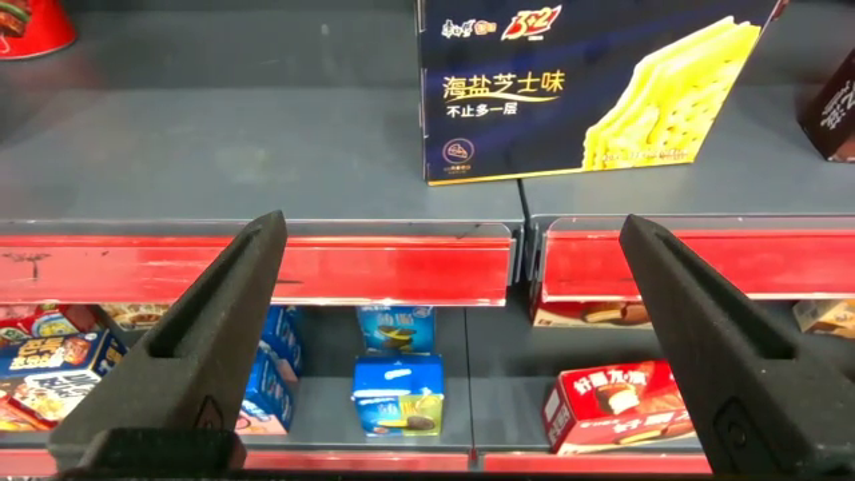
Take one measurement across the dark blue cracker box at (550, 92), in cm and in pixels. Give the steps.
Actual size ~ 15.9 cm
Opposite edges: (422, 92), (728, 92)
Apparent size = 728 - 422 = 306 px
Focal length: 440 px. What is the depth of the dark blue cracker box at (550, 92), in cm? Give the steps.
Depth = focal length * actual size / apparent size = 440 * 15.9 / 306 = 22.9 cm
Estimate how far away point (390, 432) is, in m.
0.524
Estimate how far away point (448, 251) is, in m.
0.232
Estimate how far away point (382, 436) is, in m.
0.534
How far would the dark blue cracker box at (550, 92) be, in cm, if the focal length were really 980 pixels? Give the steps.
Depth = focal length * actual size / apparent size = 980 * 15.9 / 306 = 50.9 cm
